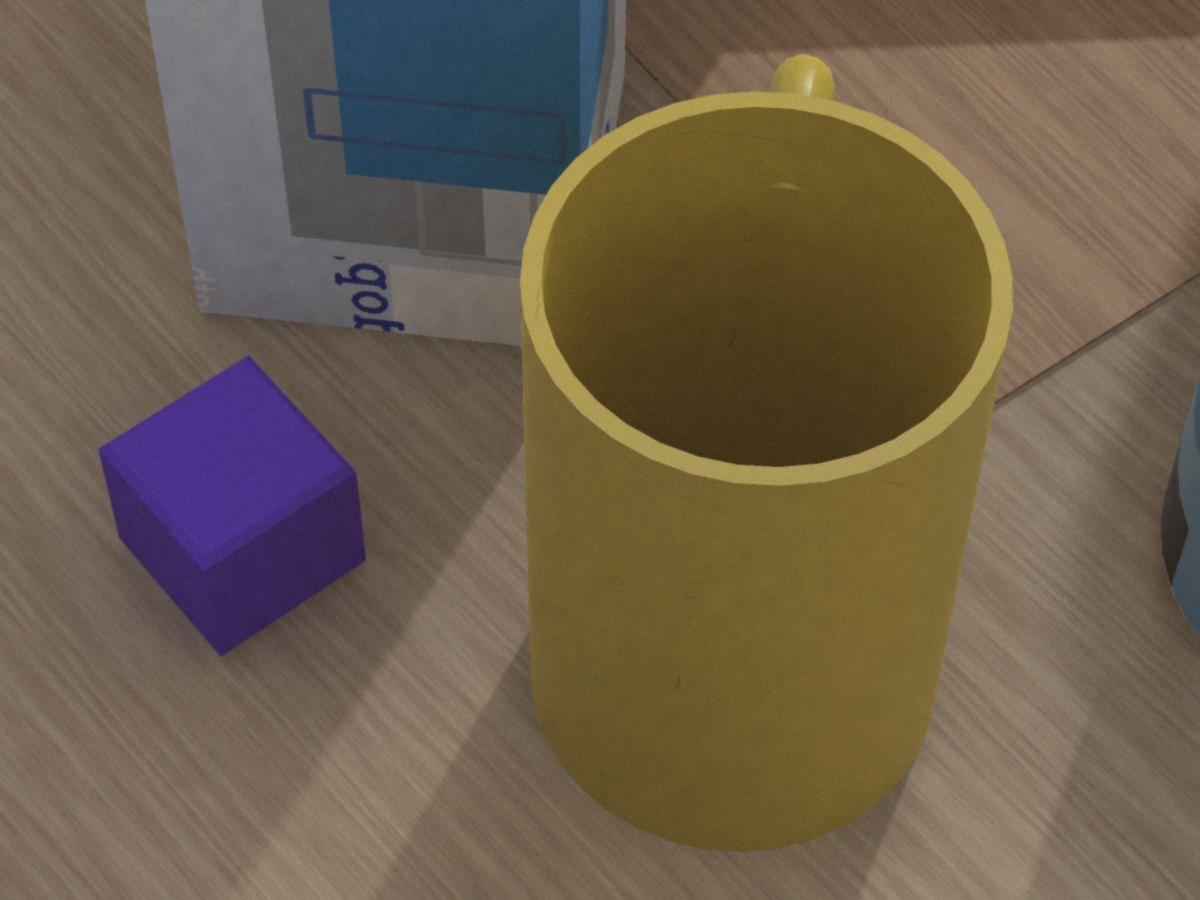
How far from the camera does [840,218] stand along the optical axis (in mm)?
464

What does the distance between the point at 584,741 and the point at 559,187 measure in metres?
0.10

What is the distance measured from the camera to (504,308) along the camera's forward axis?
21.61 inches

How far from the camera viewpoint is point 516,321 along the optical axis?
55.2cm

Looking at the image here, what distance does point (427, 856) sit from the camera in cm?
50.1

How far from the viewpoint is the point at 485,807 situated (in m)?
0.51

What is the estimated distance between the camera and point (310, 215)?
533mm

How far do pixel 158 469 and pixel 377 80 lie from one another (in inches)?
2.94

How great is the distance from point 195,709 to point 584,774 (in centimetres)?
6.9

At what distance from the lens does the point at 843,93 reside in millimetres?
592

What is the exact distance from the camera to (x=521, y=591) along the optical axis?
1.737ft

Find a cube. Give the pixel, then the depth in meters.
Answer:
[234, 504], 0.502 meters

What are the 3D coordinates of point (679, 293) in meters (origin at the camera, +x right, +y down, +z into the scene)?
(0.013, -0.025, 0.482)

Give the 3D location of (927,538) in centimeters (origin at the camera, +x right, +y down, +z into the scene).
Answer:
(4.8, 1.3, 43.9)

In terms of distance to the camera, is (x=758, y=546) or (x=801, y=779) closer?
(x=758, y=546)

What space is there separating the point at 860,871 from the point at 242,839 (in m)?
0.10

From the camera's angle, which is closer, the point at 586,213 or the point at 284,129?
the point at 586,213

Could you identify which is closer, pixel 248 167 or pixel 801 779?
pixel 801 779
